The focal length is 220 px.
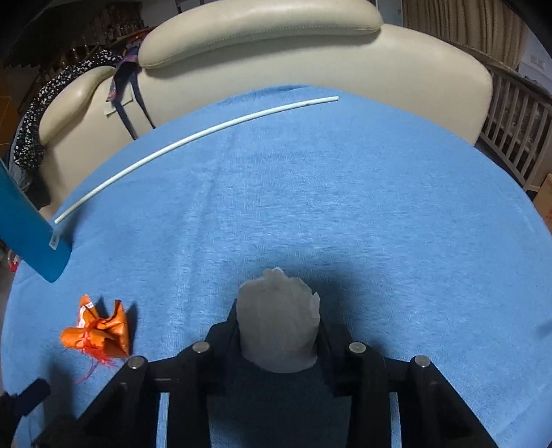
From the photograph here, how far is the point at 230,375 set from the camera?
0.217 feet

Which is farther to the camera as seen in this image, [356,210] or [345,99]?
[345,99]

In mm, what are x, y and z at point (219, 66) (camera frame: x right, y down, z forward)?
(-116, -335, 371)

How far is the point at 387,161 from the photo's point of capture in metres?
0.206

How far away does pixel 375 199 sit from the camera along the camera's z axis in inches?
6.70

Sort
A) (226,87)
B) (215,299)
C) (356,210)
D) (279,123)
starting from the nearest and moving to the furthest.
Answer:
(215,299) → (356,210) → (279,123) → (226,87)

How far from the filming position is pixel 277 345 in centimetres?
8.3

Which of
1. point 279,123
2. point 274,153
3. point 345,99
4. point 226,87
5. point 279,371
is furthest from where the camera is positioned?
point 226,87

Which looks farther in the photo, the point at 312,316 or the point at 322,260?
the point at 322,260

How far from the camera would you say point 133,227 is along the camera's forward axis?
190mm

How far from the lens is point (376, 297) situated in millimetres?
117

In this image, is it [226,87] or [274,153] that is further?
[226,87]

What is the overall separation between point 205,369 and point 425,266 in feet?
0.467

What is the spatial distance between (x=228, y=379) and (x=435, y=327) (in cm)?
11.7

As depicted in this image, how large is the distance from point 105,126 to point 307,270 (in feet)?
2.151

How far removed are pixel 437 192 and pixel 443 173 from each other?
0.142 feet

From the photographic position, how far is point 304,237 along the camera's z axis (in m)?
0.154

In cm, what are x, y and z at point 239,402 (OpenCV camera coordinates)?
(-1.9, 9.2, 8.6)

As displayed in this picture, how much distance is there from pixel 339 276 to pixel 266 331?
64 mm

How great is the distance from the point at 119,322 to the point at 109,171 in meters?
0.309

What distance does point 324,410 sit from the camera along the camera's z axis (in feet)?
0.259

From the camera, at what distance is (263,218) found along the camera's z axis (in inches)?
6.74

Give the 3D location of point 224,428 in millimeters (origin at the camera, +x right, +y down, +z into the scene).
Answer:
(-27, 105, 76)
